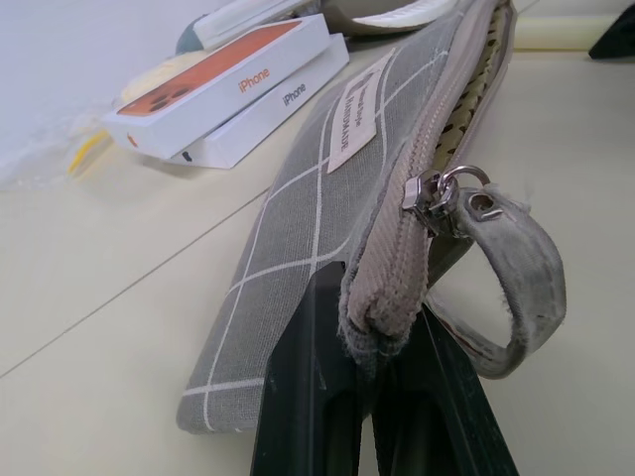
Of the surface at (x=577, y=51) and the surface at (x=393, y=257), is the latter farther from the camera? No
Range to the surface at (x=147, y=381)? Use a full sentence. Relative to the camera, the surface at (x=147, y=381) sits at a depth of 16 centimetres.
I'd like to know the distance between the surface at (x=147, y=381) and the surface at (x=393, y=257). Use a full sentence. The 3D distance between the surface at (x=147, y=381) and the surface at (x=393, y=257) comes to 14 centimetres.
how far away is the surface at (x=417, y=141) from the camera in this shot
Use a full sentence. From where the picture was taken, the surface at (x=417, y=141) is about 8 centimetres away.
